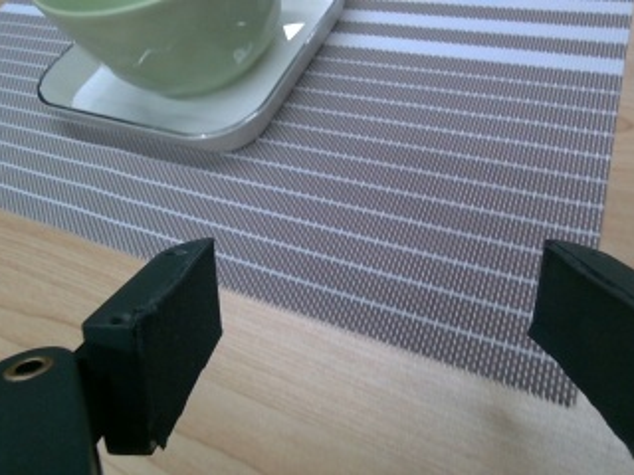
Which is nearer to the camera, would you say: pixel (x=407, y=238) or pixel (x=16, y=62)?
Pixel (x=407, y=238).
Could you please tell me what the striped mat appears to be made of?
It appears to be made of a woven synthetic or fabric-like material.
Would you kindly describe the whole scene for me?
A light green bowl sits in a white dish with a dark rim, on a grey-and-white striped placemat. The placemat lies on a light wood-look surface. Dark gripper fingers reach in from the lower left and the right edge.
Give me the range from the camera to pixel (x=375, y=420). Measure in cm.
Roughly 13.8 centimeters.
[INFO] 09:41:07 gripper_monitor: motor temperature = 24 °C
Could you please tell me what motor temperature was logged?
The logged motor temperature was 24 °C.
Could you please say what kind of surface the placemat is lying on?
The placemat is lying on a light-coloured surface with a wood grain look.
